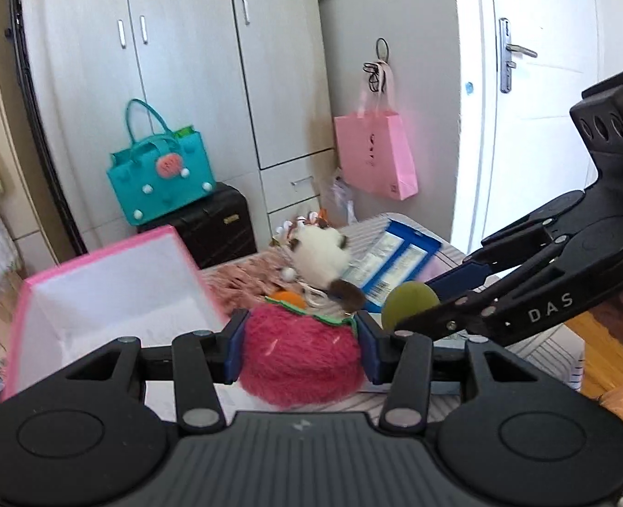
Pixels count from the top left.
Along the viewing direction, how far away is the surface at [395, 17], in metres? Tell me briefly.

In this image, the depth of the surface at [395, 17] is roughly 0.814 metres.

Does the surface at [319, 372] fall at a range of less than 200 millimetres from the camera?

yes

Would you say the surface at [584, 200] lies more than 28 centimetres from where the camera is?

no

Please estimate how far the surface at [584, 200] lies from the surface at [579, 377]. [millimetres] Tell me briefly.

A string stretched from the surface at [584, 200] to the surface at [579, 377] would measure 229 millimetres.

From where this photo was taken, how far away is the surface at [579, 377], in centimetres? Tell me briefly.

From where the picture was taken, the surface at [579, 377] is about 27.3 centimetres away.

